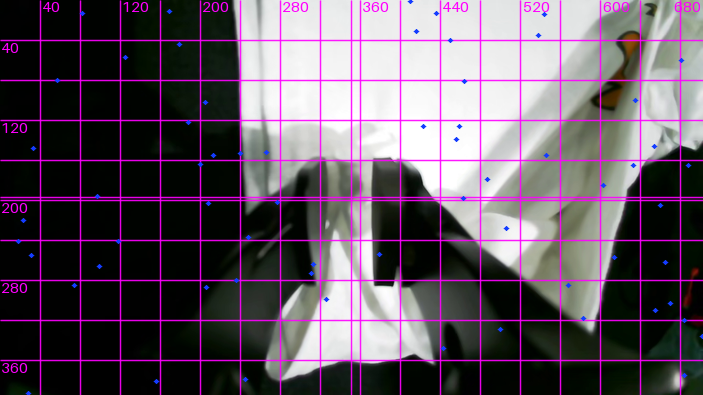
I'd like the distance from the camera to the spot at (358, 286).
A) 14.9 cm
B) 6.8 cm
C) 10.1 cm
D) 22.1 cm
A)
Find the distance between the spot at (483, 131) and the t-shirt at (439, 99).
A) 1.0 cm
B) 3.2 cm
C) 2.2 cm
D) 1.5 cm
B)
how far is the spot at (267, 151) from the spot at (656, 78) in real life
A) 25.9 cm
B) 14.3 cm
A)
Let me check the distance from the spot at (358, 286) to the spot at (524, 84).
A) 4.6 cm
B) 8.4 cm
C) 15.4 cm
C)
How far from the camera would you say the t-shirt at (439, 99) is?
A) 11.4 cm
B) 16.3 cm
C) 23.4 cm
B)
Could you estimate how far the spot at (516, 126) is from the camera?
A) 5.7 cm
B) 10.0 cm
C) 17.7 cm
C)
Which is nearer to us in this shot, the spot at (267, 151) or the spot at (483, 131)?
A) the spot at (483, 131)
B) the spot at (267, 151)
B)
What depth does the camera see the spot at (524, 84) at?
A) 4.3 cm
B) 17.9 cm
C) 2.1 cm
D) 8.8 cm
B)
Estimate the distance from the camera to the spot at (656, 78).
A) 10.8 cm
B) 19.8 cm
B)
